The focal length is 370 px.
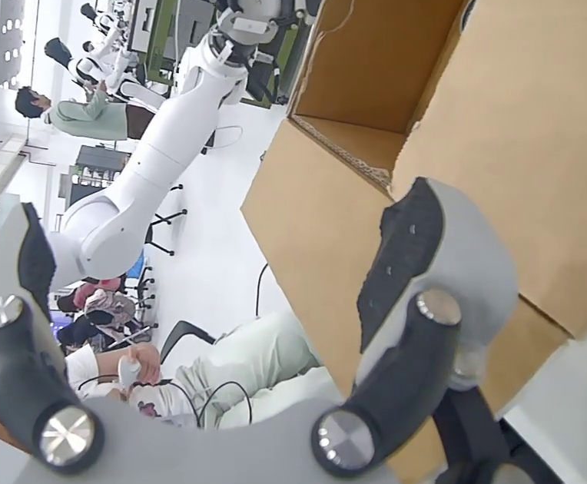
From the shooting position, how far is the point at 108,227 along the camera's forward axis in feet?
1.614

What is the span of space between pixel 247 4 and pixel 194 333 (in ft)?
3.392

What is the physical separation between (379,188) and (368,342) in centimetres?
19.6

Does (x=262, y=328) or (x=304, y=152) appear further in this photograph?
(x=262, y=328)

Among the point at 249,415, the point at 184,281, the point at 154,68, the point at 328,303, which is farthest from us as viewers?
the point at 184,281

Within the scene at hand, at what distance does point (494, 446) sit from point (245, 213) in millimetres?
363

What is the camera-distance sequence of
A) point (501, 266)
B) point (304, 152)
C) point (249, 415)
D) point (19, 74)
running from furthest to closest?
point (19, 74)
point (249, 415)
point (304, 152)
point (501, 266)

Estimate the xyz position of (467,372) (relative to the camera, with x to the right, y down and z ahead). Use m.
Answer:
(0.035, 0.026, 0.085)

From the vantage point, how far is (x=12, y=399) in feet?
0.187

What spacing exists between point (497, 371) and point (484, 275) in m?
0.131

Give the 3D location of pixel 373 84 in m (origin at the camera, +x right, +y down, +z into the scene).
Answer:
(0.087, -0.171, 0.400)

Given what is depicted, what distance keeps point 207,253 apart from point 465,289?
2.973 meters

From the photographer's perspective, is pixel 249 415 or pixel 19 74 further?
pixel 19 74

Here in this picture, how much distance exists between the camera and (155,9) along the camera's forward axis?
4.938ft

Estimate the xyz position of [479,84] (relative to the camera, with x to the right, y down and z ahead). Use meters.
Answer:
(0.096, -0.081, 0.195)

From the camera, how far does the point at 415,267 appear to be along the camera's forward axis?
92 millimetres

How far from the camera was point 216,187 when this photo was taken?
302.1cm

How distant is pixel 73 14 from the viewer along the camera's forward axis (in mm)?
5095

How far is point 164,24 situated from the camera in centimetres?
152.9

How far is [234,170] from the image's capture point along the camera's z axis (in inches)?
106.39

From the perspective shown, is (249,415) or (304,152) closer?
(304,152)

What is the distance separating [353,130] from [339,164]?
10.5cm

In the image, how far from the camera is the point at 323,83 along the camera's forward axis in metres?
0.374
